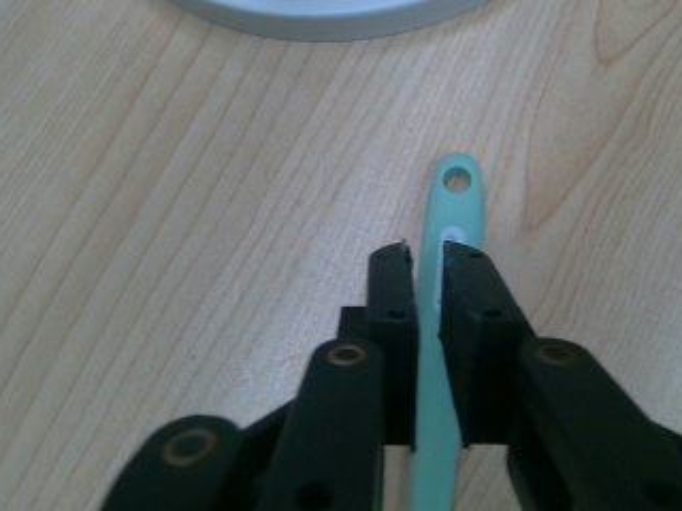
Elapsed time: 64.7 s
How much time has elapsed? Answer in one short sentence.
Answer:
The elapsed time is 64.7 seconds.
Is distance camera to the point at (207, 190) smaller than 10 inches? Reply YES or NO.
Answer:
YES
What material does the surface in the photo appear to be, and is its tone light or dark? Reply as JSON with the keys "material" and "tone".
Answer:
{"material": "wood or wood-effect", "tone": "light"}
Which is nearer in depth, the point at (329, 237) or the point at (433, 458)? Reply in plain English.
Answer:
Between the point at (433, 458) and the point at (329, 237), the nearer to the camera turns out to be the point at (433, 458).
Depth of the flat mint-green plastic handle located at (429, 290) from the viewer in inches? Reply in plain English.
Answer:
The distance from the camera to the flat mint-green plastic handle located at (429, 290) is 4.3 inches.
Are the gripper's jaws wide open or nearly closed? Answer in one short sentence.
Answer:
The gripper's jaws are nearly closed, with only a narrow gap between them.
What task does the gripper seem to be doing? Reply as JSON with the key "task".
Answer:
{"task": "grasping a long, thin green utensil-like object by its handle"}
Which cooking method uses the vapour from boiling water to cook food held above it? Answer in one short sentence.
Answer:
That cooking method is called steaming.
